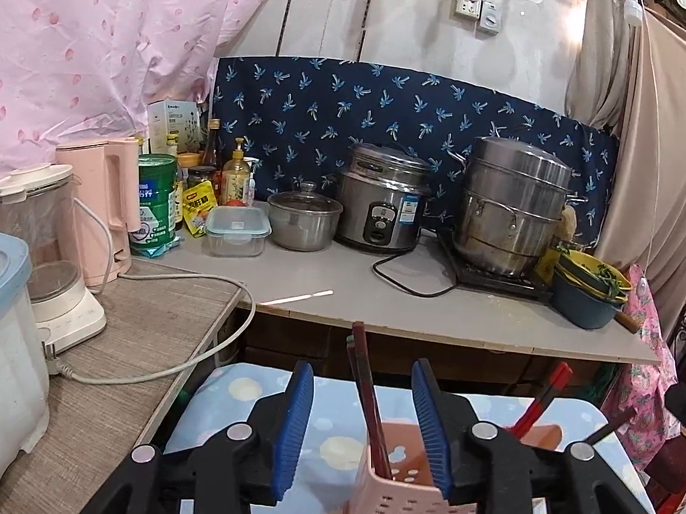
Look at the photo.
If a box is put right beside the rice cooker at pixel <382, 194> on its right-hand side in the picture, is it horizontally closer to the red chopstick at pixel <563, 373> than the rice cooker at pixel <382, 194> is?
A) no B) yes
B)
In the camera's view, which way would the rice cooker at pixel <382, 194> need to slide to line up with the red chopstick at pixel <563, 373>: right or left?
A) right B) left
A)
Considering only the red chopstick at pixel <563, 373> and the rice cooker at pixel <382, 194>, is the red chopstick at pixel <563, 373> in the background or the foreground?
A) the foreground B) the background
A)
